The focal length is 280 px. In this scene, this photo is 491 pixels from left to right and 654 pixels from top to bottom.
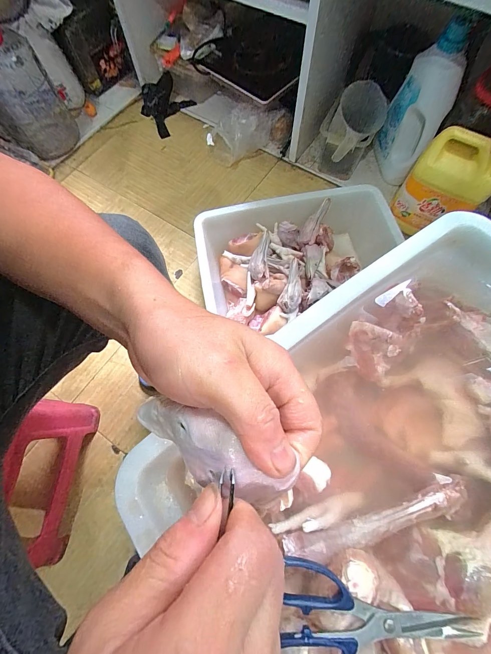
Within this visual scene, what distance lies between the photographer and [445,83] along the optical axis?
571mm

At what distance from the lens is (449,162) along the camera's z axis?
0.574m

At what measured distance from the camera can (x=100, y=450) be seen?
0.688 metres

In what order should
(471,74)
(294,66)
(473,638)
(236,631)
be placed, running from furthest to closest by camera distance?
(294,66) → (471,74) → (473,638) → (236,631)

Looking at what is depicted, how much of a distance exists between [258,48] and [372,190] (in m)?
0.412

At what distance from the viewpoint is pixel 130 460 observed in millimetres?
259

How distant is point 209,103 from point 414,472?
1048 millimetres

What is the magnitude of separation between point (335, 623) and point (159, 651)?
256 mm

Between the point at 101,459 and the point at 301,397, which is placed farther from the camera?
the point at 101,459

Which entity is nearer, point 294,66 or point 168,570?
point 168,570

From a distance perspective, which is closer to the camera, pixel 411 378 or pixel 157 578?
pixel 157 578

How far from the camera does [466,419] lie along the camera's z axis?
32.3cm

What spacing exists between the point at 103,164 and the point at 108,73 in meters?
0.271

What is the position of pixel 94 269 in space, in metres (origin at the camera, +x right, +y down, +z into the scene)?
(-0.096, -0.037, 0.181)

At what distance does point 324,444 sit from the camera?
34.9 cm

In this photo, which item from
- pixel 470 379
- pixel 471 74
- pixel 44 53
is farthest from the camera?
pixel 44 53

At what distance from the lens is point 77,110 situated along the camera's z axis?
3.111 feet

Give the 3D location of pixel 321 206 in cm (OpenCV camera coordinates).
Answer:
(18.6, -29.7, 69.6)

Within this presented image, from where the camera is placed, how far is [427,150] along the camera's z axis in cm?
59.0

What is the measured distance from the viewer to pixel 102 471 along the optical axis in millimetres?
672

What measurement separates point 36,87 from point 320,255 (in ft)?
3.023

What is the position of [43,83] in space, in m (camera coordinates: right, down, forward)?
(-0.558, -0.675, 0.786)

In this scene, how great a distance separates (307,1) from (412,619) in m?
0.817
